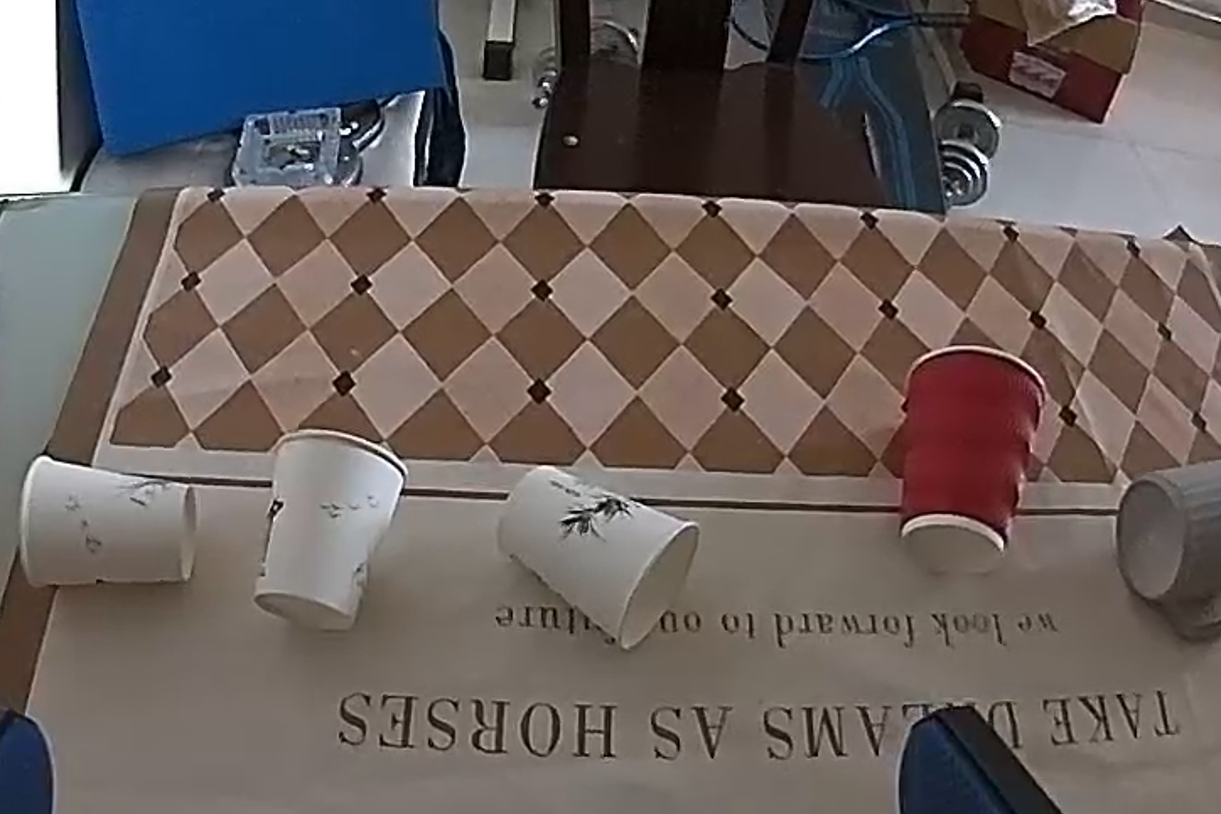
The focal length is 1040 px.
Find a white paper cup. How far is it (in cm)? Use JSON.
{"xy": [108, 521], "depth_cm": 54.0}
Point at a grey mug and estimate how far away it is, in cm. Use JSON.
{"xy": [1208, 526], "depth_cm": 49.7}
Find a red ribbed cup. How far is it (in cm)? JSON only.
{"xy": [962, 462], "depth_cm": 54.5}
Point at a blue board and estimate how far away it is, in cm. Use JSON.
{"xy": [250, 10], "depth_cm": 121.7}
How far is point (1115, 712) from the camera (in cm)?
51.4
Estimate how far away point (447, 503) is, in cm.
61.5
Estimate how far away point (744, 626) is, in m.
0.563
